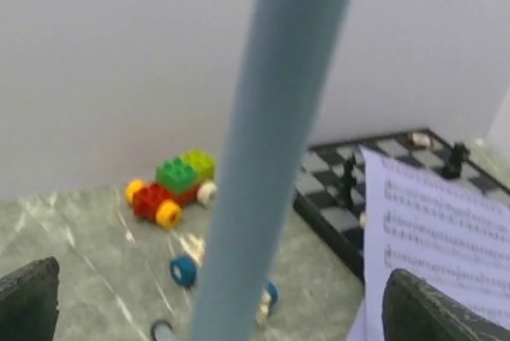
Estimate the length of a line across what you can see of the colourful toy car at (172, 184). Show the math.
True span ≈ 5.2 cm
Edges: (160, 164), (185, 205)
Span in the image = sqrt((185 - 160)^2 + (205 - 164)^2) = 48 px
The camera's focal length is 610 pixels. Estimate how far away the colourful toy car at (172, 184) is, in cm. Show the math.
Distance = focal length * true span / span in the image = 610 * 5.2 / 48 = 66.1 cm
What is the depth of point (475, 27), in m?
0.83
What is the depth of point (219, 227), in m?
0.16
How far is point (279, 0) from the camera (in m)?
0.13
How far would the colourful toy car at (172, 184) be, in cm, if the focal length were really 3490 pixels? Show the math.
Distance = focal length * true span / span in the image = 3490 * 5.2 / 48 = 378.1 cm
